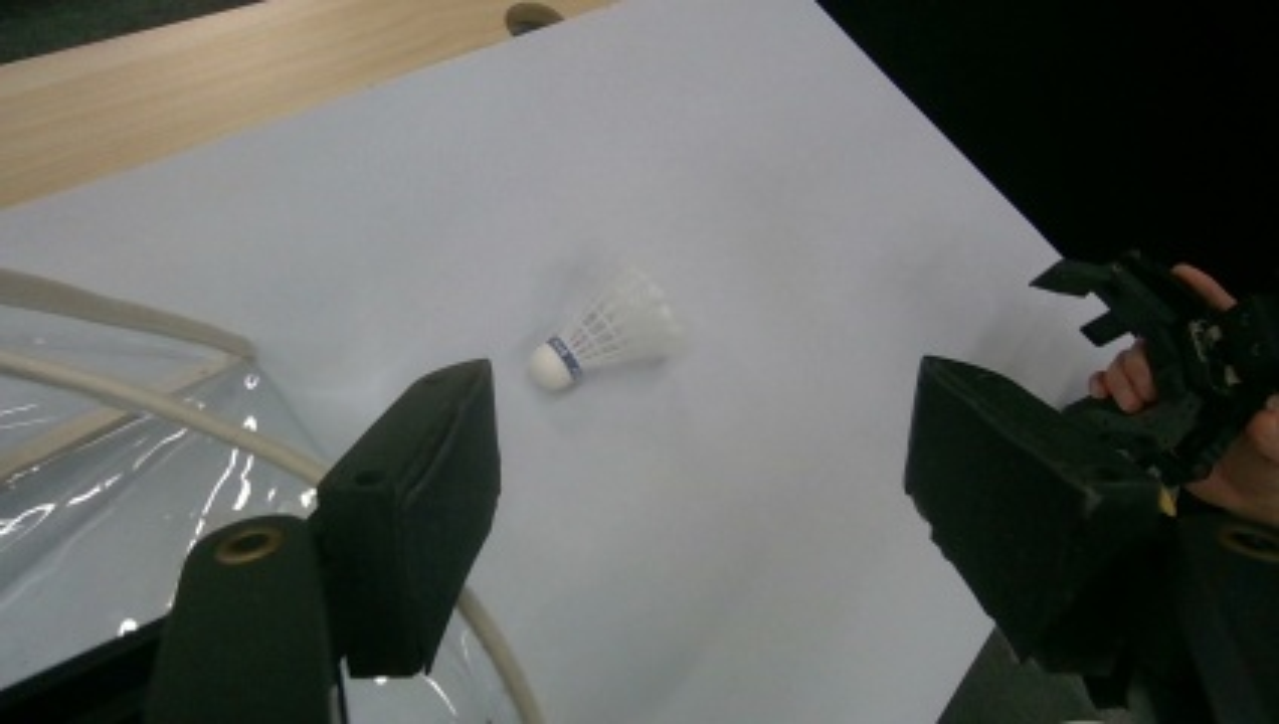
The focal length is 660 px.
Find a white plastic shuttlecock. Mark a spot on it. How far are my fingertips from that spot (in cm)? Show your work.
Where the fingertips would meet: at (695, 405), depth: about 11.4 cm
White plastic shuttlecock: at (622, 327), depth: about 34.5 cm
Ahead = object depth - fingertip depth = 34.5 - 11.4 = 23.1 cm
Right of the fingertips: about -1.9 cm
Down from the fingertips: about -2.6 cm
Straight-line distance = sqrt(ahead^2 + right^2 + down^2) = sqrt(23.1^2 + (-1.9)^2 + (-2.6)^2) = 23.3 cm
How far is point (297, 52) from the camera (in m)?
0.414
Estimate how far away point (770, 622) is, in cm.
35.4
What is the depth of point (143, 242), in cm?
32.1
